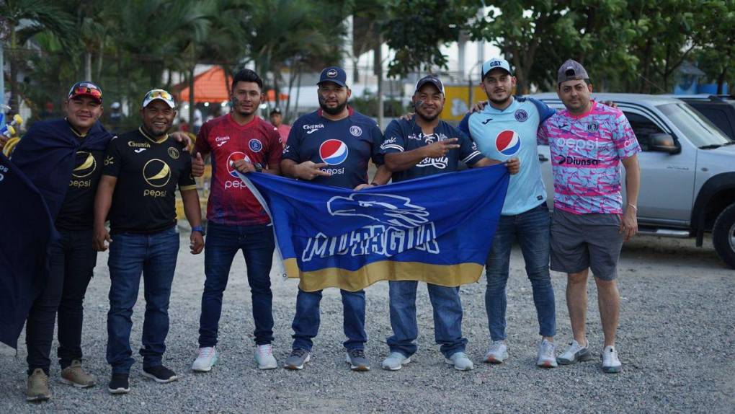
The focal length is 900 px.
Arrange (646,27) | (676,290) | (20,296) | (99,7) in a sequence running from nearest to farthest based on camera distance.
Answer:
1. (20,296)
2. (676,290)
3. (646,27)
4. (99,7)

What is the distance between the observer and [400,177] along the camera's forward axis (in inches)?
256

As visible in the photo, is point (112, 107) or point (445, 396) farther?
point (112, 107)

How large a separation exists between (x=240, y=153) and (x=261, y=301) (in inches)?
41.9

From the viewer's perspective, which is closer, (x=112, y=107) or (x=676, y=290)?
(x=676, y=290)

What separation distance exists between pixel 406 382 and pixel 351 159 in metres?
1.58

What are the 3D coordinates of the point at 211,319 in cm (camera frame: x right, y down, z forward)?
(-111, 80, 638)

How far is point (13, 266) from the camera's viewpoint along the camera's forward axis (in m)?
5.70

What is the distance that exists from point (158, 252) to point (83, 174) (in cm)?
70

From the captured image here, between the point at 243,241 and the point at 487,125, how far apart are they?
1917 millimetres

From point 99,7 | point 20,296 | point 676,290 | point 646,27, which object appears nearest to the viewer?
point 20,296

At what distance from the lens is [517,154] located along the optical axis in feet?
20.8

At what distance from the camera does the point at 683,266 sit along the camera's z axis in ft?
35.6

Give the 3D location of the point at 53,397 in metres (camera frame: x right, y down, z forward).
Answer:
(-2.00, 1.21, 5.73)

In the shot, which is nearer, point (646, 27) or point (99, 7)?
point (646, 27)

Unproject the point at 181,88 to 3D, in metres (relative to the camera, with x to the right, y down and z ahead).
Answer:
(-5.66, -3.60, 27.31)

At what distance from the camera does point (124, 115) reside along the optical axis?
1870 centimetres

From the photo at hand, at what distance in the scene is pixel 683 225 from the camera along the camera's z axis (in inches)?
421

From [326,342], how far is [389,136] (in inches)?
71.7

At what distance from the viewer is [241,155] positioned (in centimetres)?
627

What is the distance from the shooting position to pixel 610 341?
6.30 m

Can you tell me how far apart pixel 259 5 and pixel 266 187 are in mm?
19479

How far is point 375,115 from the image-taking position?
35.6 meters
